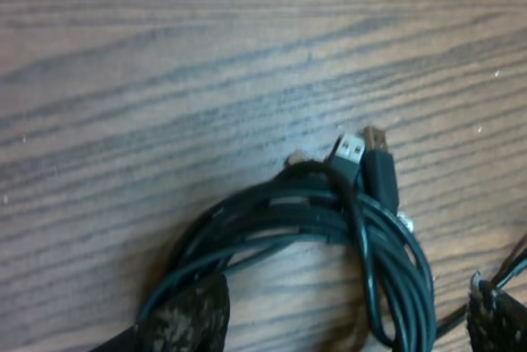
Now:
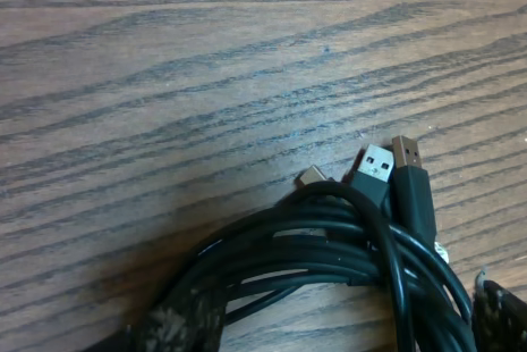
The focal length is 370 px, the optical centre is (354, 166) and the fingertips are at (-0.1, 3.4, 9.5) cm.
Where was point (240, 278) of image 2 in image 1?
[242, 238]
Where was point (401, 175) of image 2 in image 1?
[370, 158]
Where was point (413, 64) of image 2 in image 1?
[382, 68]
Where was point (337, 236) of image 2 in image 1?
[317, 203]
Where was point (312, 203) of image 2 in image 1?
[297, 179]
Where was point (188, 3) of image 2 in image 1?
[196, 21]
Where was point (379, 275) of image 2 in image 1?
[349, 231]
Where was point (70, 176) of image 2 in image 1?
[105, 159]
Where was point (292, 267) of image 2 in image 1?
[282, 227]
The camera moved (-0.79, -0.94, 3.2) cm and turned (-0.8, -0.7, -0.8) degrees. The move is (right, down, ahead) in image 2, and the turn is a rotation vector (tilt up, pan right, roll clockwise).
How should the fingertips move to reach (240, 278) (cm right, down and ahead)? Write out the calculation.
Same point in image 1: (242, 238)
Lens distortion: small
Corrected for the turn = (242, 238) rotated by (0.8, 0.7, 0.8) degrees = (246, 231)
Disparity in y = 231 - 278 = -47 px
Pixels from centre = 231 - 166 = 65 px
Depth = (focal length * move down - pixels from centre * move ahead) / disparity = (370 * (-0.94) - 65 * 3.2) / (-47) = (-347.8 - 208) / (-47) = -555.8 / (-47) = 11.8 cm
Right of the camera = (x - centre x) * depth / focal length = (240 - 354) * 11.8 / 370 = -3.6 cm
Down from the camera = (y - centre y) * depth / focal length = (278 - 166) * 11.8 / 370 = 3.6 cm
From the fingertips = (right, down, depth) - fingertips = (-3.6, 3.6, 11.8) - (-0.1, 3.4, 9.5) = (-3.5, 0.2, 2.3) cm
Is that point where the fingertips would close? no
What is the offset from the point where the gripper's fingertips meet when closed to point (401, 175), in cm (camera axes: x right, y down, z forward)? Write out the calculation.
Same point in image 1: (370, 158)
Lens distortion: small
Corrected for the turn = (370, 158) rotated by (0.8, 0.7, 0.8) degrees = (375, 153)
Disparity in x = 375 - 401 = -26 px
Pixels from centre = 375 - 354 = 21 px
Depth = (focal length * move right - pixels from centre * move ahead) / disparity = (370 * (-0.79) - 21 * 3.2) / (-26) = (-292.3 - 67.2) / (-26) = -359.5 / (-26) = 13.8 cm
Right of the camera = (x - centre x) * depth / focal length = (401 - 354) * 13.8 / 370 = 1.8 cm
Down from the camera = (y - centre y) * depth / focal length = (175 - 166) * 13.8 / 370 = 0.3 cm
From the fingertips = (right, down, depth) - fingertips = (1.8, 0.3, 13.8) - (-0.1, 3.4, 9.5) = (1.9, -3.1, 4.3) cm
Is that point where the fingertips would close? no
